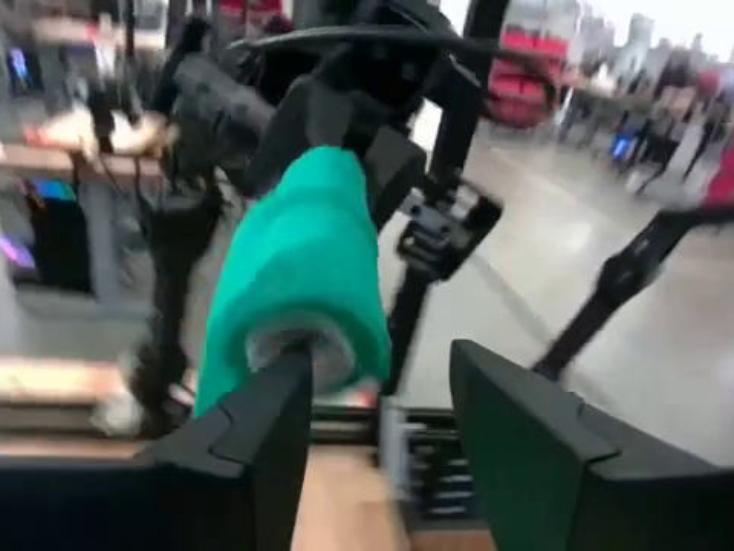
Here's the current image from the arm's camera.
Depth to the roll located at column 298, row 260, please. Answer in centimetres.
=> 12.9 cm.
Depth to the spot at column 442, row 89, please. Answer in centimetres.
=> 27.3 cm.
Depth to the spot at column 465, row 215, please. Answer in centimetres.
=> 28.4 cm.
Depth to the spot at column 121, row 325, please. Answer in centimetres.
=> 203.8 cm.
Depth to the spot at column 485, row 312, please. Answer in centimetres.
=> 285.5 cm.
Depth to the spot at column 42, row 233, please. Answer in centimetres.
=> 192.1 cm.
